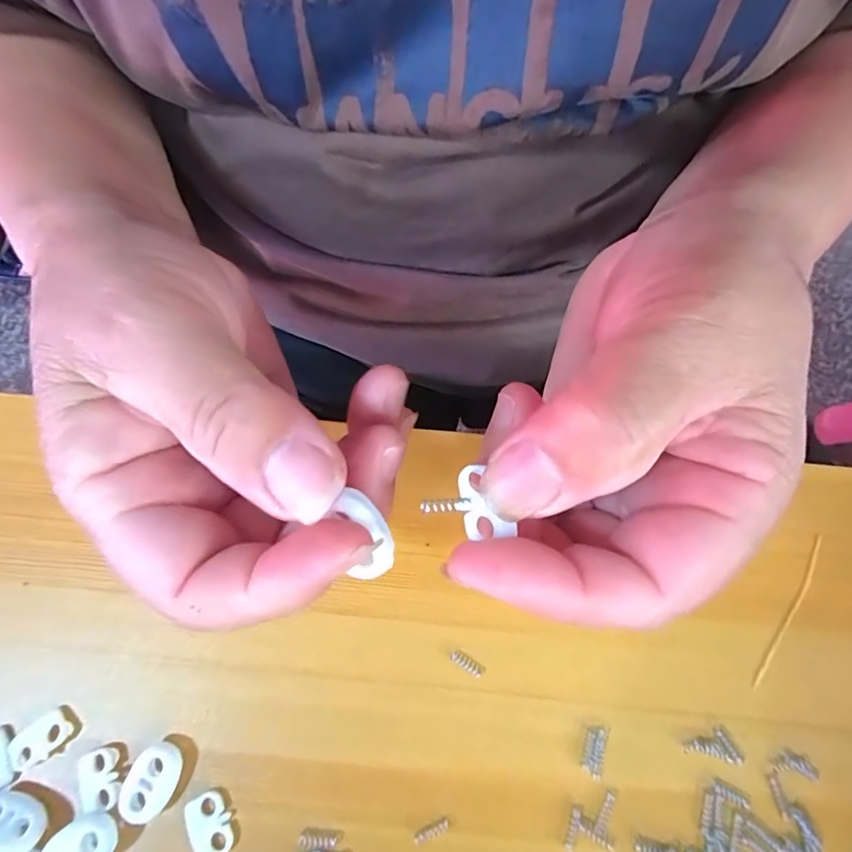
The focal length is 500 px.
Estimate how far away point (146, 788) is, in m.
0.160
